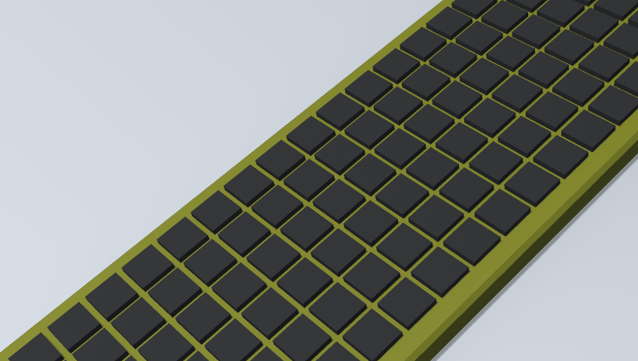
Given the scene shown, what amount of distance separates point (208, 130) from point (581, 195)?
183mm

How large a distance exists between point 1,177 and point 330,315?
20.1cm

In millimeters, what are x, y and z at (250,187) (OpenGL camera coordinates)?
(-30, -3, -406)

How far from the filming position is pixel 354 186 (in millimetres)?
400

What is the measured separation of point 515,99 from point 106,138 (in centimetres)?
20.3

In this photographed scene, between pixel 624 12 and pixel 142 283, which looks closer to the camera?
pixel 142 283

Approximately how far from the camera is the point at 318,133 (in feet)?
1.378

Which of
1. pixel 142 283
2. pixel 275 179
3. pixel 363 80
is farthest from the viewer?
pixel 363 80

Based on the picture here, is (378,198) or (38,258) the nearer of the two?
(378,198)

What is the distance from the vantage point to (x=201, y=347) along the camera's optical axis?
360 millimetres

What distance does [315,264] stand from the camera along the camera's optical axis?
1.234 ft

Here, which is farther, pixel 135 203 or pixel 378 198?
pixel 135 203

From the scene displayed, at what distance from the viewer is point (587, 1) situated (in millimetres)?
447

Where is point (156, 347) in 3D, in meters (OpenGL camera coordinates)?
(-0.063, -0.065, -0.359)

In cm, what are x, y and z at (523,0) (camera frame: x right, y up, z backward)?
(10.1, 8.9, -45.6)

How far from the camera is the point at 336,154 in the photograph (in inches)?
16.13

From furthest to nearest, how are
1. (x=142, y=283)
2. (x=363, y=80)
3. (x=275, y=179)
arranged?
(x=363, y=80) > (x=275, y=179) > (x=142, y=283)

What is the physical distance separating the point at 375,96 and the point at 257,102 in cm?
6.8

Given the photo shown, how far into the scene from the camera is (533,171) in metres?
0.385

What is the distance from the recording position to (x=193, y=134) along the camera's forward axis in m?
0.458

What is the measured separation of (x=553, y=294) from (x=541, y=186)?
45mm

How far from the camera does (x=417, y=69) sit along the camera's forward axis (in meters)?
0.436

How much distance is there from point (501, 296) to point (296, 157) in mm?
110
